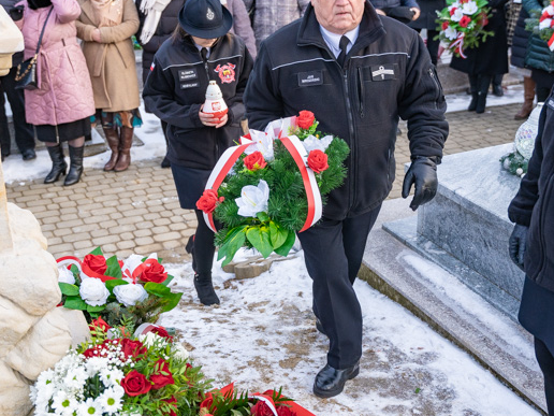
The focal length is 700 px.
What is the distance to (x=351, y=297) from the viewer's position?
10.5 feet

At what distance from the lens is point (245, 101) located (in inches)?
131

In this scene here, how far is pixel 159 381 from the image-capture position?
8.15 feet

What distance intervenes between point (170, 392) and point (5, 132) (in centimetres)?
521

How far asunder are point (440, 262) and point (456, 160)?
2.40 feet

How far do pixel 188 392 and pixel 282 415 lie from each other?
0.37 meters

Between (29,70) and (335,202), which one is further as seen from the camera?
(29,70)

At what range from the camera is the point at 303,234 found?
3132 mm

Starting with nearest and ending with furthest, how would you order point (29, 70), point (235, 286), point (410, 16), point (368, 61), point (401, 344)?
point (368, 61), point (401, 344), point (235, 286), point (29, 70), point (410, 16)

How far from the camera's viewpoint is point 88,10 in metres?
6.35

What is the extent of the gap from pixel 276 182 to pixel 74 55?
159 inches

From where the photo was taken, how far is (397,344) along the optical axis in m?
3.62

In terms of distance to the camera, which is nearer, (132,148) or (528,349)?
(528,349)

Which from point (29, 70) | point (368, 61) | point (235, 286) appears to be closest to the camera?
point (368, 61)

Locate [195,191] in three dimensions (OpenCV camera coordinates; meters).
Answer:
(-0.48, -0.10, 4.13)

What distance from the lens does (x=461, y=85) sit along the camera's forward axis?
9.30 meters

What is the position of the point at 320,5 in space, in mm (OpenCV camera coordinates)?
(189, -879, 3001)

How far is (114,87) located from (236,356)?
3.72m

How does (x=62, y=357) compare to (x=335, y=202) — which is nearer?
(x=62, y=357)

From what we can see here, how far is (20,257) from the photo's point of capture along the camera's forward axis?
7.64ft

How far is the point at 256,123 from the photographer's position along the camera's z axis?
3.26 metres

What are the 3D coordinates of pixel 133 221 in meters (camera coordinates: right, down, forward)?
(-1.16, 0.11, 5.66)

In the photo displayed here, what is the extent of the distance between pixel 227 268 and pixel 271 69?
1.85 m
